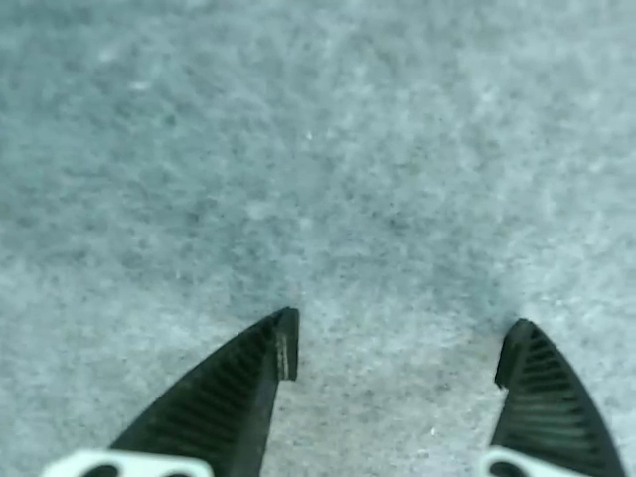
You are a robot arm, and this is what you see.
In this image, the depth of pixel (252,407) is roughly 8.8 cm.
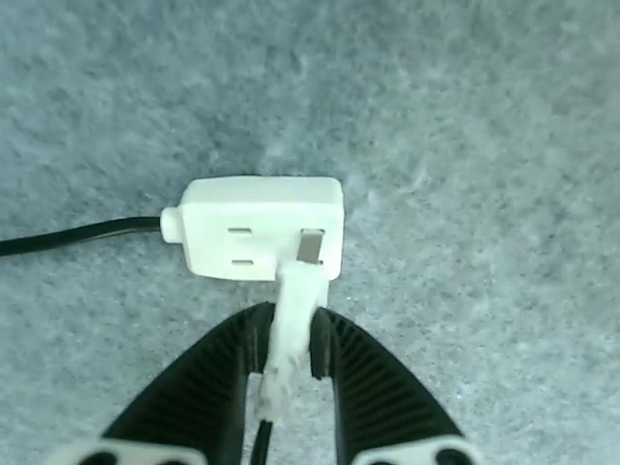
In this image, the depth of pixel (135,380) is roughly 17.8 cm.
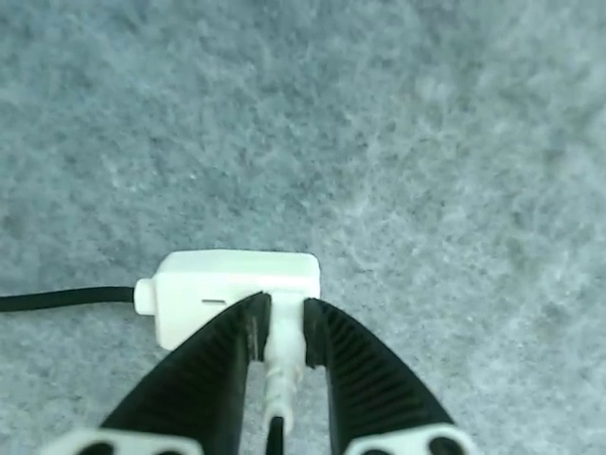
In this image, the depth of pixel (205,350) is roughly 9.5 cm.
